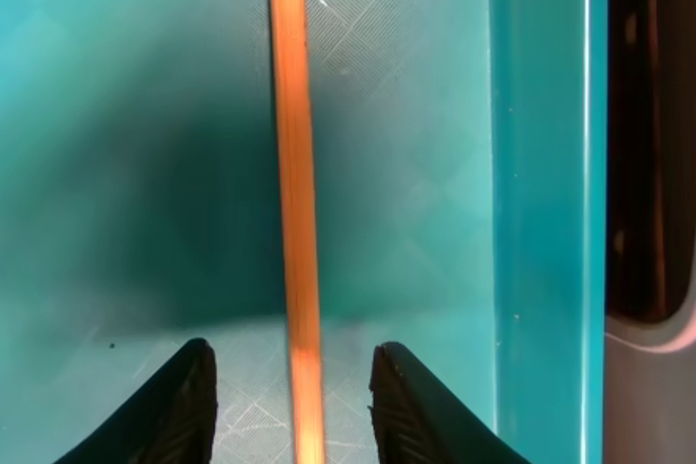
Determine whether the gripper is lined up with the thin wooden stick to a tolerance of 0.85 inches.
Nope
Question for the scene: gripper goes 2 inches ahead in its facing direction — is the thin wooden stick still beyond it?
Nope
